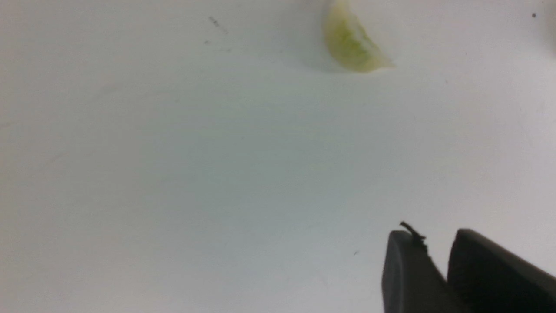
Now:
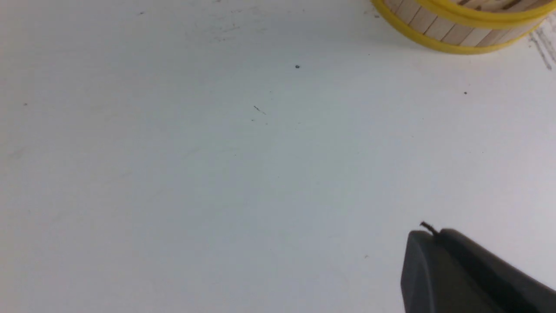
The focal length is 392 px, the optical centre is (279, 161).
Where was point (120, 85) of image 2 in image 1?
out of view
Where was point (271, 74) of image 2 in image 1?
out of view
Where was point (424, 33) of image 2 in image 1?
out of view
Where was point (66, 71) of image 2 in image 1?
out of view
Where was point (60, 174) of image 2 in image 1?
out of view
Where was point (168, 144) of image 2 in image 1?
[72, 64]
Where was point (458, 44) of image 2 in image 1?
out of view
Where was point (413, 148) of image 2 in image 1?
[442, 89]
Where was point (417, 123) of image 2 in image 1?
[454, 50]
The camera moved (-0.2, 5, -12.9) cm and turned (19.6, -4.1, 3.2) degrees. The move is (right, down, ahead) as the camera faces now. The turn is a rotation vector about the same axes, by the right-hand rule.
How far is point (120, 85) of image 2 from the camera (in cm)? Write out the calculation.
Same point in image 1: out of view, so can't triangulate
Depth by eye ≈ 39.9 cm
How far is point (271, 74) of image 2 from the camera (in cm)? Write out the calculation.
Same point in image 1: out of view, so can't triangulate
Depth by eye ≈ 40.9 cm
